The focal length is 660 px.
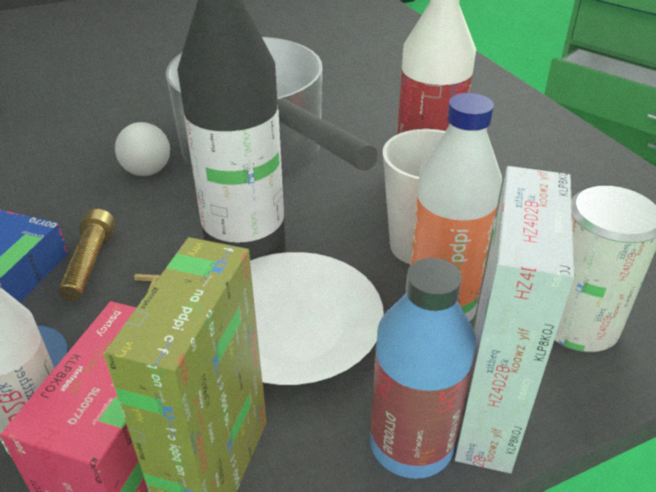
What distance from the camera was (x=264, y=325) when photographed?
55.1 cm

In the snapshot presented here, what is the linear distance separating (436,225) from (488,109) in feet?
0.305

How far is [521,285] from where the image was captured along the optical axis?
34.5 cm

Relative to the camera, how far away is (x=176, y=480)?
1.235ft

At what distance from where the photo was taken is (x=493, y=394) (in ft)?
1.325

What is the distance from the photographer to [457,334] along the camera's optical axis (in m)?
0.377

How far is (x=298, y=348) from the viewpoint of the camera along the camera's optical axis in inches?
20.89

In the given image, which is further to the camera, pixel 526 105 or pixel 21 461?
pixel 526 105

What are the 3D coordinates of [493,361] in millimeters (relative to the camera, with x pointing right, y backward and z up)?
(97, -386, -67)

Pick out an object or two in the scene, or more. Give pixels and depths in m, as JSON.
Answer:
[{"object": "bottle", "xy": [421, 372], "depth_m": 0.377}]

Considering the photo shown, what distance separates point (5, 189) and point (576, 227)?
57.9 cm

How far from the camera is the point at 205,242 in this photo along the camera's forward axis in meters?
0.379

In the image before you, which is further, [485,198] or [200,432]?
[485,198]

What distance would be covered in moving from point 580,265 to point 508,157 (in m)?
0.299

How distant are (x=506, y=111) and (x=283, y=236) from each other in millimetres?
388

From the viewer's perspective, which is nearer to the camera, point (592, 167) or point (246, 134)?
point (246, 134)

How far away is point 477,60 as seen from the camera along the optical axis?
3.149 feet

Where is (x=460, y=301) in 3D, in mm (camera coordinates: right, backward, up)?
(107, -533, -45)
